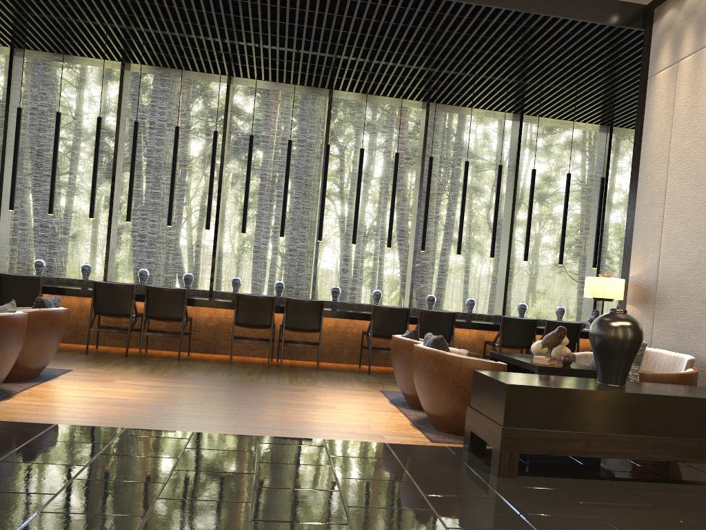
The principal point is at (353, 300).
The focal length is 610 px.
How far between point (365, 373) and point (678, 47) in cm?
465

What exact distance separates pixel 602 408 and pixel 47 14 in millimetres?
7595

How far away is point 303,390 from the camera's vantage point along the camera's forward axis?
5.65 meters

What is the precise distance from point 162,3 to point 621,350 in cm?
618

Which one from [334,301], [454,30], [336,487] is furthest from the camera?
[334,301]

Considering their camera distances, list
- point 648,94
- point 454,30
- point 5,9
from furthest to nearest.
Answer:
point 5,9 > point 454,30 > point 648,94

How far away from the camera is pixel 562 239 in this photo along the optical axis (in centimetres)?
840

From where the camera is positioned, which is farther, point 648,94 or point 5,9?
point 5,9

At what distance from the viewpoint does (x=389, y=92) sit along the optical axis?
29.6 feet

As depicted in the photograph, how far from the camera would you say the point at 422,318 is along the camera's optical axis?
24.2 feet

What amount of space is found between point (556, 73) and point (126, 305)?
5974 mm

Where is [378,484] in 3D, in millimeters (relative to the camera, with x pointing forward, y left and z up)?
(3041, -129, -914)

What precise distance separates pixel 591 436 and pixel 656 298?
2.92 meters

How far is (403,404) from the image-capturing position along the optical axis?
17.8 ft

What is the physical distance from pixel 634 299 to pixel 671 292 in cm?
56

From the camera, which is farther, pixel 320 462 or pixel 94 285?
pixel 94 285

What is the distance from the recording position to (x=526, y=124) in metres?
9.58

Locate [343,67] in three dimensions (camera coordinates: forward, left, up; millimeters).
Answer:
(8368, 137, 3204)

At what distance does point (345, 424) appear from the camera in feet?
14.4

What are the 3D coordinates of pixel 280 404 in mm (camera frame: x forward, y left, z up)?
(4904, 579, -831)

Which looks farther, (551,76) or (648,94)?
(551,76)

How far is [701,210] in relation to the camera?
5.26 m

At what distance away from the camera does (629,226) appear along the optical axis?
20.7 ft
